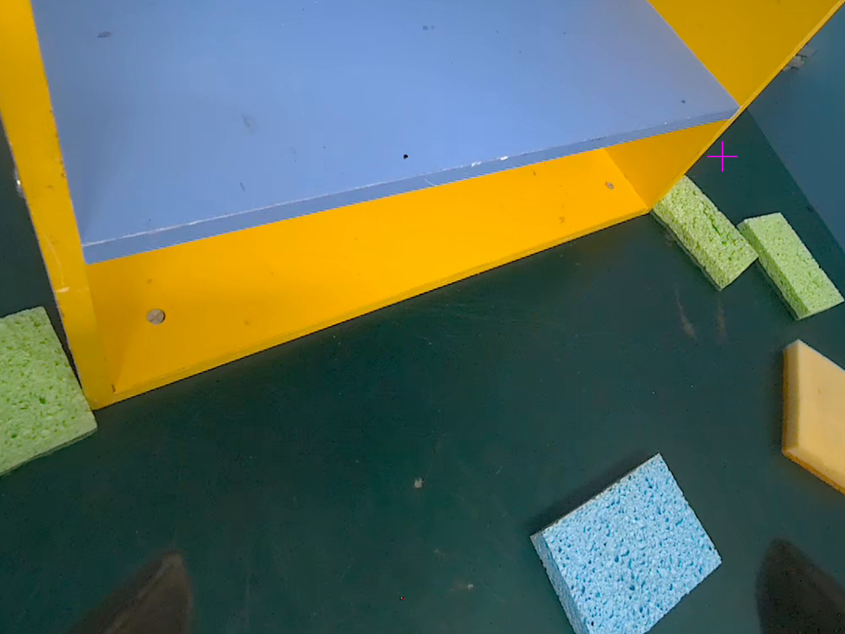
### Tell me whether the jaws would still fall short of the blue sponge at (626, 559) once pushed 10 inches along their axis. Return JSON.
{"estimate": false}

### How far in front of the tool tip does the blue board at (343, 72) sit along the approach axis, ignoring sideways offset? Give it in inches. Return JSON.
{"estimate_in": 10}

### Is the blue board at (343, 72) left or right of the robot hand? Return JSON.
{"estimate": "left"}

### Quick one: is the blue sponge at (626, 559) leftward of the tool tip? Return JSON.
{"estimate": false}

